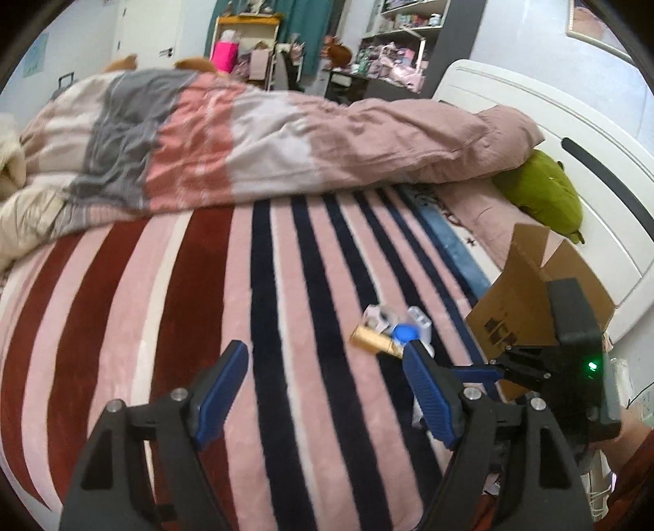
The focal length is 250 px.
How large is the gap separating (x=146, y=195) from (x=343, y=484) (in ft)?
1.56

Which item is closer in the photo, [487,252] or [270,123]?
[270,123]

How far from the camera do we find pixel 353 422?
210 mm

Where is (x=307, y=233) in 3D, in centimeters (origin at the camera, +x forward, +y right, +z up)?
(39.2, -3.0, 6.7)

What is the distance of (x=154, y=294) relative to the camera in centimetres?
24.7

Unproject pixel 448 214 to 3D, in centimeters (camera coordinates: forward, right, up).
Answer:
(56.3, 30.5, 15.5)

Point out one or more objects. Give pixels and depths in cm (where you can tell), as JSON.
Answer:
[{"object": "open cardboard box", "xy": [527, 293], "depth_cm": 21.6}, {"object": "white headboard", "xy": [572, 122]}, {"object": "striped blanket", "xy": [205, 306], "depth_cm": 25.9}, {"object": "blue cap", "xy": [405, 332], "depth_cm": 26.9}, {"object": "gold tube", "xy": [374, 341], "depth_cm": 26.5}, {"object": "rumpled duvet", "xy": [244, 134], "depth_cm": 37.8}]

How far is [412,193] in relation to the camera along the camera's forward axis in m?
0.60

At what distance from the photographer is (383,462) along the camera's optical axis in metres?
0.18

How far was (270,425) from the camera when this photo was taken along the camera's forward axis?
0.19 metres

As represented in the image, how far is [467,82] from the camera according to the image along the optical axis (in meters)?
0.84

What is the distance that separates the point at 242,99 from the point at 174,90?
16.6 cm

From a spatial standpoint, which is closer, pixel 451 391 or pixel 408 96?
pixel 451 391

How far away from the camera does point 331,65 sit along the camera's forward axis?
5.338ft

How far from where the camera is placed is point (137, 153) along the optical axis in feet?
1.00

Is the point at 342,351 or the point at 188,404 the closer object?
the point at 188,404

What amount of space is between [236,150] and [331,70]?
205.0cm

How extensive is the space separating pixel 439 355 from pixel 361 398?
4.82 inches
